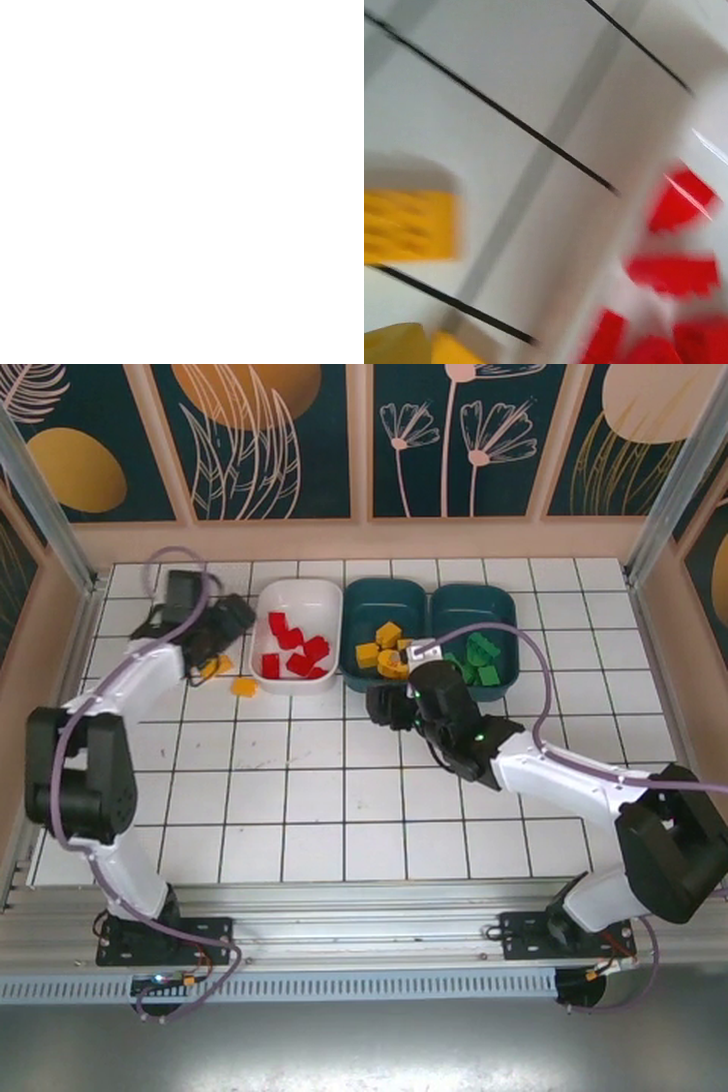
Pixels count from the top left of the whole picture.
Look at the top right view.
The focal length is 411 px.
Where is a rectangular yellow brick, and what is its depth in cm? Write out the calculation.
Location: (385, 226)
Edges: (385, 188), (385, 261)
Size in pixels = 261 - 188 = 73 px
Real size ≈ 3.1 cm
Depth = focal length * real size / size in pixels = 411 * 3.1 / 73 = 17.5 cm
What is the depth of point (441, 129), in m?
0.209
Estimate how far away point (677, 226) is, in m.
0.237
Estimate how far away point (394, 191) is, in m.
0.178
